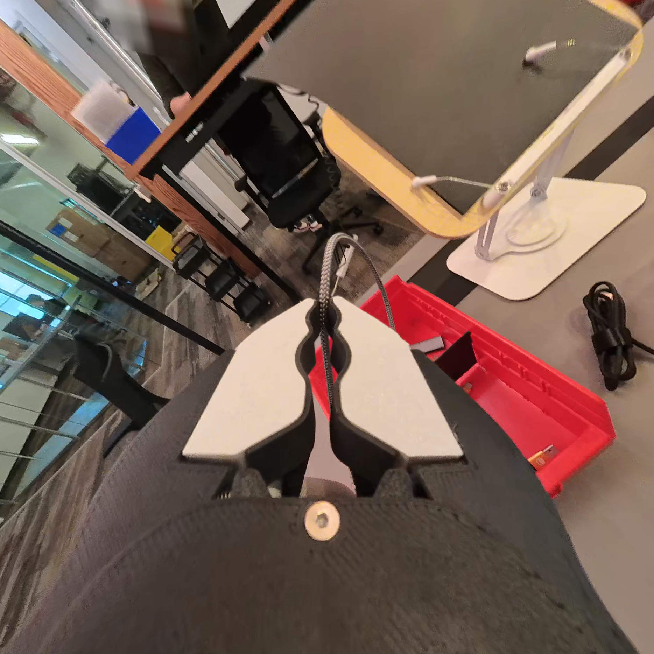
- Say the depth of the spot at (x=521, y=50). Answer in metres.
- About 0.329 metres from the camera.
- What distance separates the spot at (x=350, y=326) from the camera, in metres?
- It's 0.106 metres away.
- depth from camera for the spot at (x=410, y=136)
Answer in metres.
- Roughly 0.330 metres.
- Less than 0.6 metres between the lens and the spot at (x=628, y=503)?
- yes
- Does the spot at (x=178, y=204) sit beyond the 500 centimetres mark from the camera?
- no
